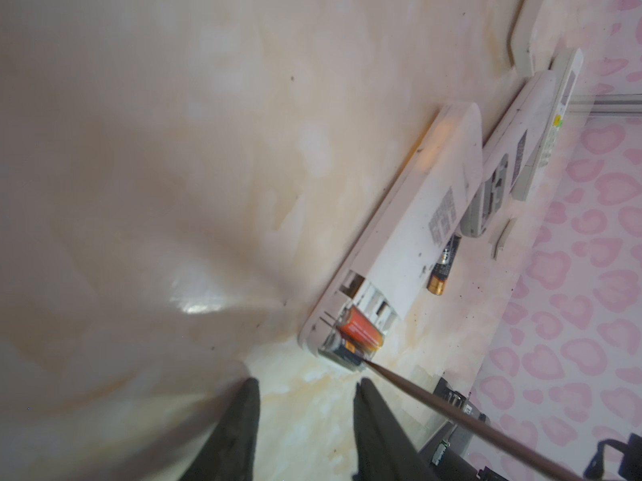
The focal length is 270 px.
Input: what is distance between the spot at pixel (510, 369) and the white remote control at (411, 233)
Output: 78.7 cm
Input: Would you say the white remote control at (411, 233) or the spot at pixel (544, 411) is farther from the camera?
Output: the spot at pixel (544, 411)
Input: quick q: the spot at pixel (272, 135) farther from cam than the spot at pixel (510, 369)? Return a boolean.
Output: false
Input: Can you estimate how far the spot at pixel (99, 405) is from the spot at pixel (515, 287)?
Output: 86.7 cm
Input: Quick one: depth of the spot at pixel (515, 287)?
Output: 72.4 cm
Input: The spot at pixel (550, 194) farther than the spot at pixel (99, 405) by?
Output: 54.2 cm
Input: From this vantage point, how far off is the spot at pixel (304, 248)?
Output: 9.6 cm
